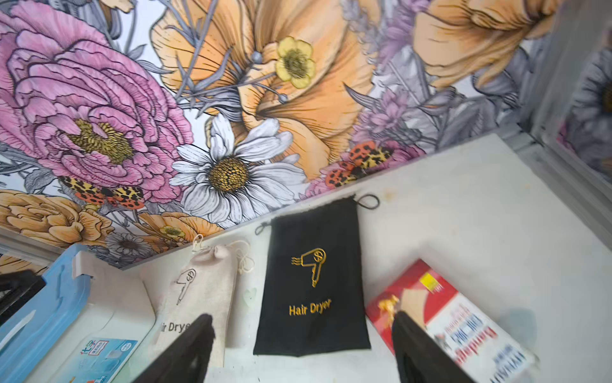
1. Estimate the camera's range to the point at (69,319). Answer in mm. Number only.
367
2. Find the real distance, not the image one, between the point at (333,34) and the point at (77,79). Answer in mm. Number only.
382
3. which is deeper the point at (187,55) or the point at (207,346)
point at (187,55)
